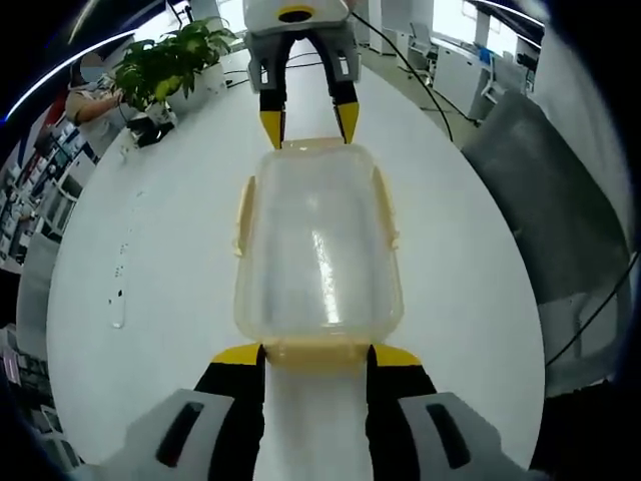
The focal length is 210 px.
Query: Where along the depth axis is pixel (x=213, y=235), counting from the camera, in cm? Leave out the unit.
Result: 23.9
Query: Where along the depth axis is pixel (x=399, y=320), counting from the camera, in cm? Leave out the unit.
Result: 17.6
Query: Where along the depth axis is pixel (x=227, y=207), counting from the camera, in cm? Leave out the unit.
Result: 25.6
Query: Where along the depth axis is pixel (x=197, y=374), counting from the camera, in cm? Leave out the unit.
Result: 16.9
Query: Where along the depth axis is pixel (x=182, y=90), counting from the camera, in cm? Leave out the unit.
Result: 36.5
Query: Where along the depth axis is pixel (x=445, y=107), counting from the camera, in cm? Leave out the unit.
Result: 167.2
